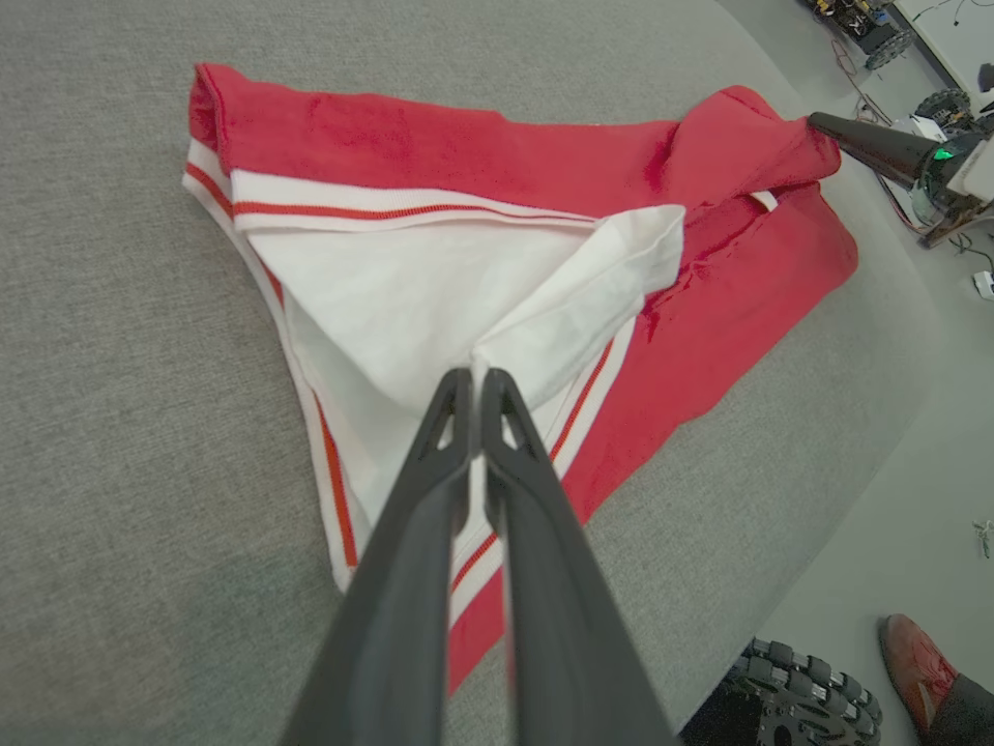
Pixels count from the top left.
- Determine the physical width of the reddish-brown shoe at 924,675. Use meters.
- That'd be about 0.089 meters.
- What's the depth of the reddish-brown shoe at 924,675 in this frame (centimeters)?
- The camera is 72.9 centimeters from the reddish-brown shoe at 924,675.
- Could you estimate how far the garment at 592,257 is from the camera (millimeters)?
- About 161 millimeters.
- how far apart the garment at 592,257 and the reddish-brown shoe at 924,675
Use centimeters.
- It comes to 102.5 centimeters.
